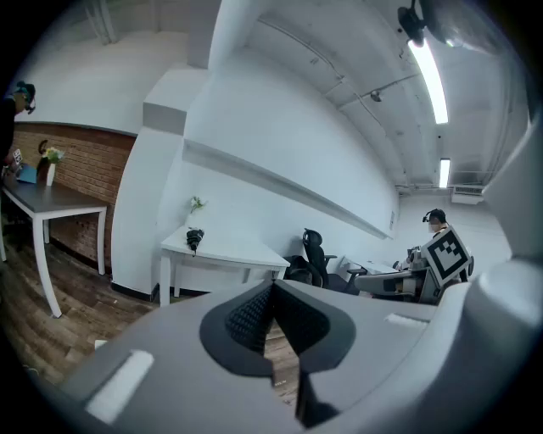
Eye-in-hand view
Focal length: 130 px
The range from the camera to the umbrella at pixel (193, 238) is 25.3 inches.
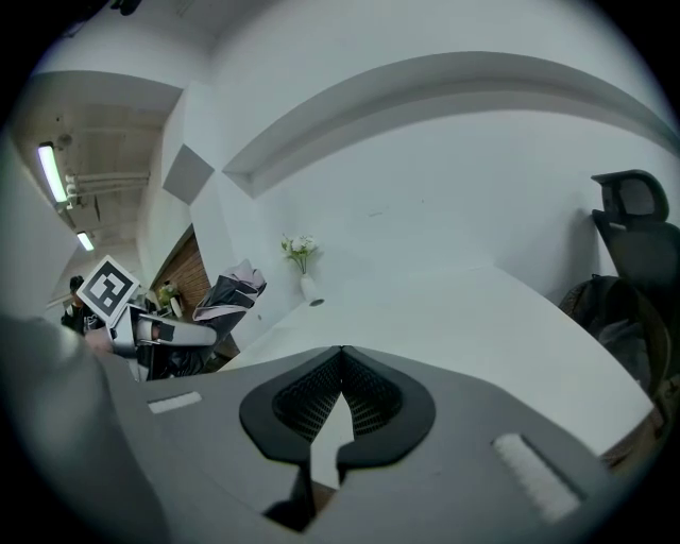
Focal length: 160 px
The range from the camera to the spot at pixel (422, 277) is 21.8 inches.
